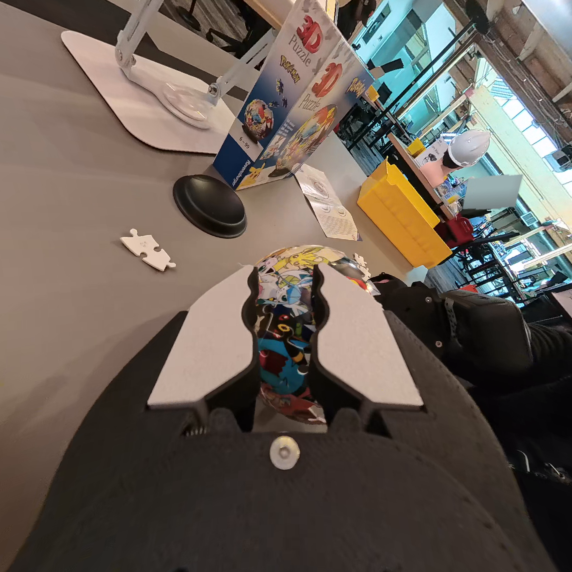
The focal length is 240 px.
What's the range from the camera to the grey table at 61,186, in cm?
18.9
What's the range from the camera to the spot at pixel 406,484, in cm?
4.5
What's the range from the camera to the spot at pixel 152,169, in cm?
25.7
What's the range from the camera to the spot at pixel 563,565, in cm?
18.8
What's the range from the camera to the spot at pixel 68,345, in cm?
14.7
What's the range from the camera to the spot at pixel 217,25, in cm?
269.5
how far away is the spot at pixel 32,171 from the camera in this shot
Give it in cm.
18.1
